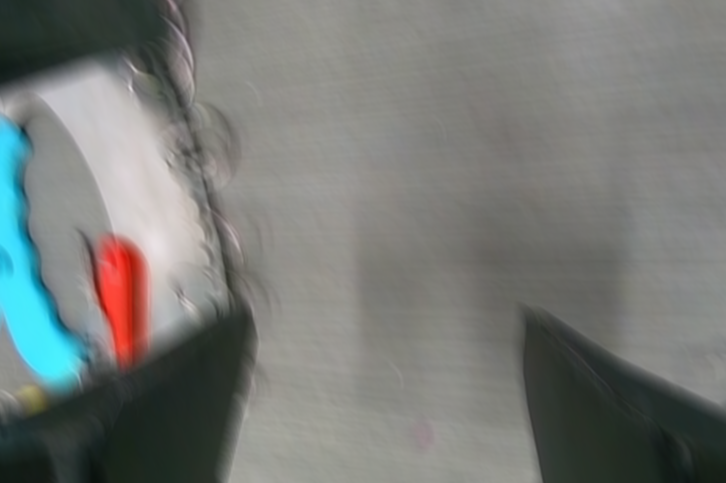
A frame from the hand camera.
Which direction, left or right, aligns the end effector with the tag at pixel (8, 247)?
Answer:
Left
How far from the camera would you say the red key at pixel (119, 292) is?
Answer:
240 millimetres
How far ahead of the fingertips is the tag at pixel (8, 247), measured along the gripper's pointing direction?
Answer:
87 millimetres
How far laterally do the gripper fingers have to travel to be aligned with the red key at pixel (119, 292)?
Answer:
105 millimetres to the left
